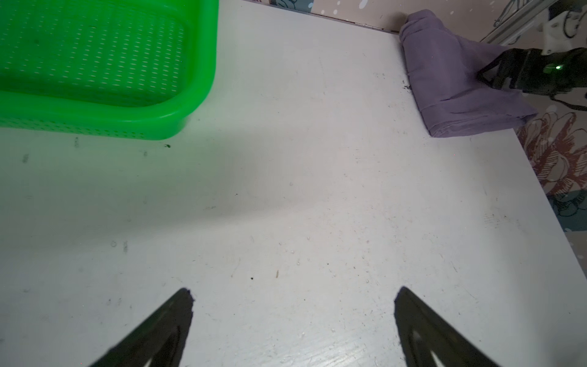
[INFO] the spot at pixel <114, 70> camera range: 246 mm
[INFO] the spot at pixel <86, 141> → the green basket at pixel <206, 64> length: 158 mm
[INFO] farther from camera (the spot at pixel <223, 83> vs the green basket at pixel <206, 64>): The spot at pixel <223, 83>
